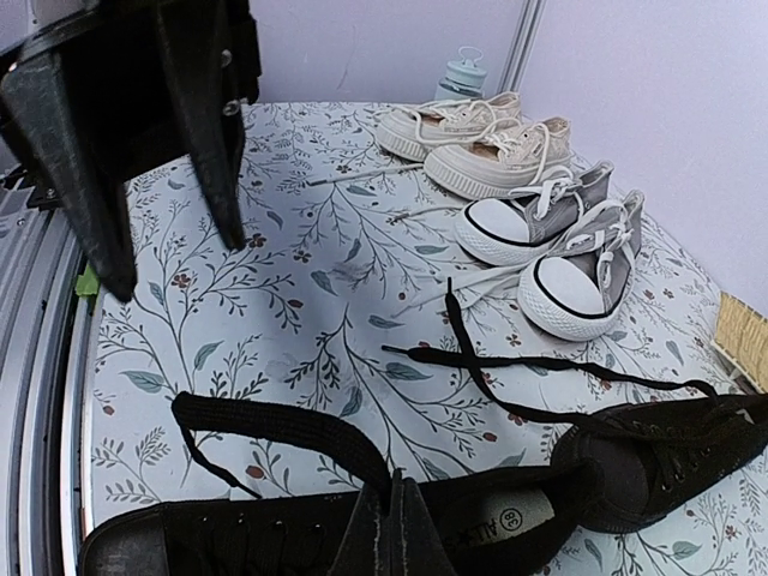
Going by the image alone, is the flowered table cover at (286, 318) on the right or the left of the shoe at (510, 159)?
left
Does moving the flowered table cover at (286, 318) to where the shoe is mean moving it farther from the camera or closer to the camera?
farther
Considering only the vertical axis of the image, is the shoe down or up from the flowered table cover at (286, 318)?
up
